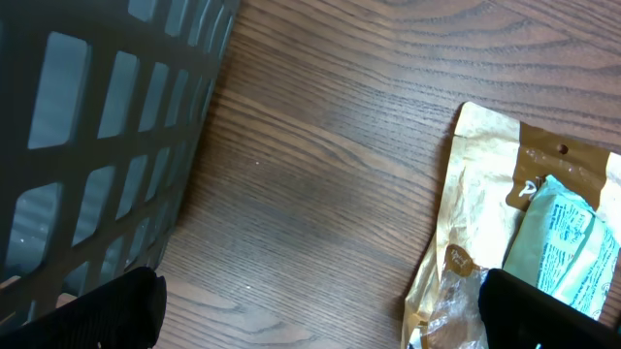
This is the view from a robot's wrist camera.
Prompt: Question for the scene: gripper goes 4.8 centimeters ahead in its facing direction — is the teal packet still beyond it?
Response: yes

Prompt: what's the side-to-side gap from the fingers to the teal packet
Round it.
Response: right: 16 centimeters

